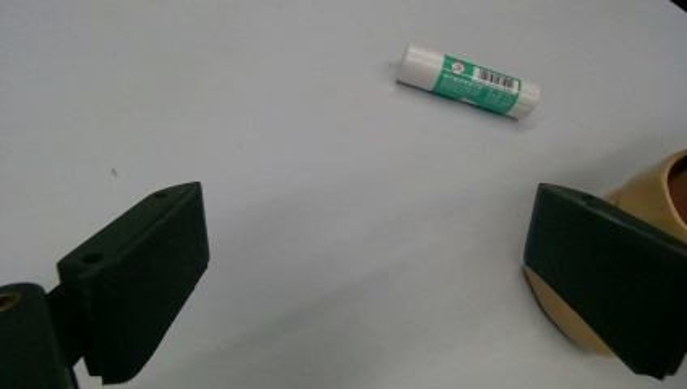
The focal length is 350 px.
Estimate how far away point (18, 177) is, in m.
0.167
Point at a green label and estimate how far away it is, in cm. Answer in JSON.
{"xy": [469, 83], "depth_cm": 23.7}
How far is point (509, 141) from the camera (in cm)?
24.5
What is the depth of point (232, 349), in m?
0.147
